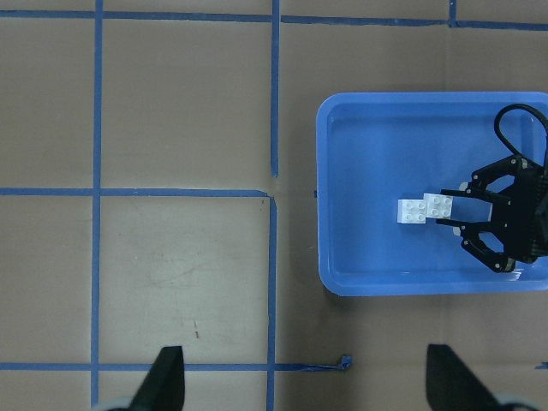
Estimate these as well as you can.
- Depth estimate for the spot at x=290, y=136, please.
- 54.7 centimeters
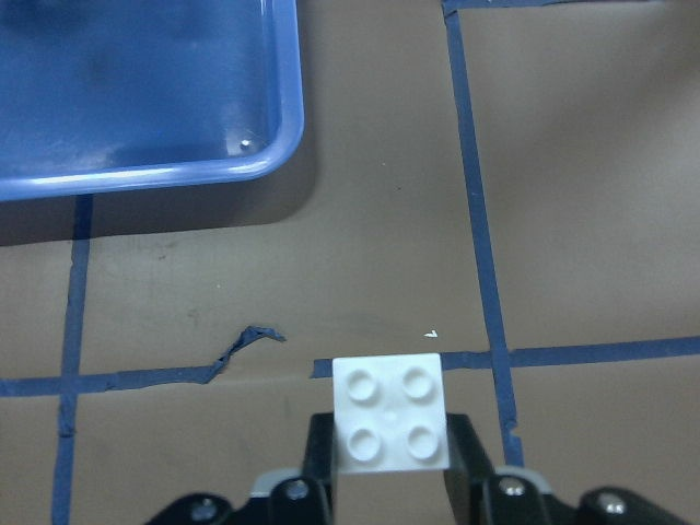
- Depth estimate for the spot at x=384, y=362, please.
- 14.7 centimeters
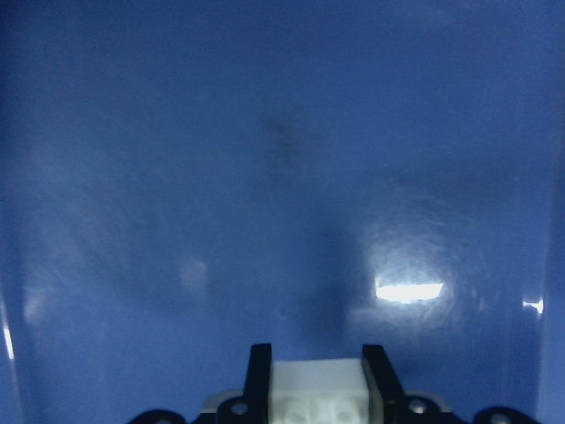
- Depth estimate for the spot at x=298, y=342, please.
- 16.8 centimeters
